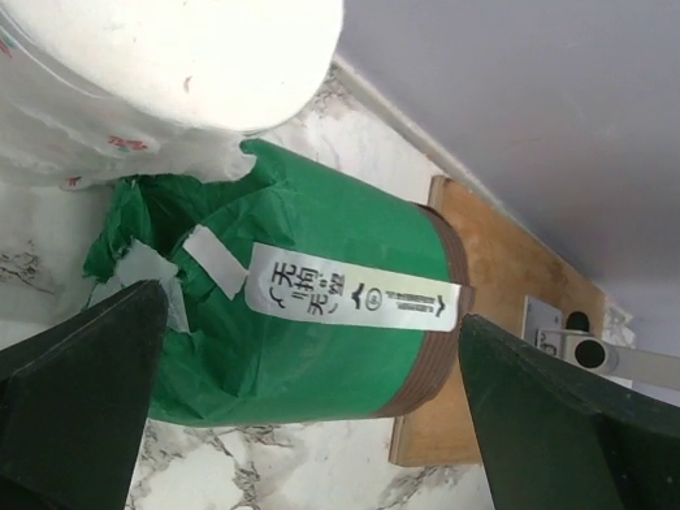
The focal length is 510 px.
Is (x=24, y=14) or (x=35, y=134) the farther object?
(x=35, y=134)

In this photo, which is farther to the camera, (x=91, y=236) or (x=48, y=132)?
(x=91, y=236)

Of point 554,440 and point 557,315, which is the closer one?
point 554,440

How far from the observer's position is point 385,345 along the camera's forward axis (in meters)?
0.182

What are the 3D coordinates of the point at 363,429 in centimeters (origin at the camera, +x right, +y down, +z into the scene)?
(1.6, 11.9, 34.4)

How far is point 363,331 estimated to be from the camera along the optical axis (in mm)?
171

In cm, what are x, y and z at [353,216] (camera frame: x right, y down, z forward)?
(0.4, -1.3, 17.4)

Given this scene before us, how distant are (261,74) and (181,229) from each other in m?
0.059

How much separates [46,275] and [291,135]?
0.153 metres

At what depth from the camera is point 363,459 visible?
34.4 cm

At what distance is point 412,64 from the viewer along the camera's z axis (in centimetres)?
33.0

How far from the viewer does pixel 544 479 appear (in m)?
0.089

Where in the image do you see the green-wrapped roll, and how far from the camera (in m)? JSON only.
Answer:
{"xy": [298, 320], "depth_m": 0.151}

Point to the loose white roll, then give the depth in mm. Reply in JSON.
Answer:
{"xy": [129, 37], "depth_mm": 108}

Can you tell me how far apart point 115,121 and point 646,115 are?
34.6 centimetres

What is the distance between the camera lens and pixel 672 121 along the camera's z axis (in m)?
0.342

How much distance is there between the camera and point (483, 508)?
47.4 centimetres

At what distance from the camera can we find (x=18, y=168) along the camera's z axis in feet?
0.552

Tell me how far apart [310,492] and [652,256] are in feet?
1.616
